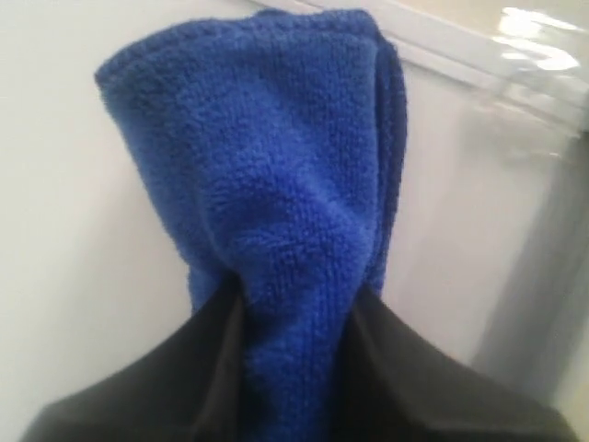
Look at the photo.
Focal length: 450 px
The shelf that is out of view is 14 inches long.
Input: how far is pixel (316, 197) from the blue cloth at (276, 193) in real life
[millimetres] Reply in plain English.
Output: That's roughly 9 millimetres.
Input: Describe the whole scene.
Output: A folded blue cloth is pinched between dark gripper fingers at the bottom of the view. Behind it is a pale, blurry surface, with shiny highlights toward the upper right and a greyish band along the right side.
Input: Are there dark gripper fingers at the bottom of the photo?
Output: Yes, there are.
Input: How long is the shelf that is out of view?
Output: The shelf is 14 inches long.
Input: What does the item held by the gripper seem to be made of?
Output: It seems to be made of soft terry fabric, like a towel.
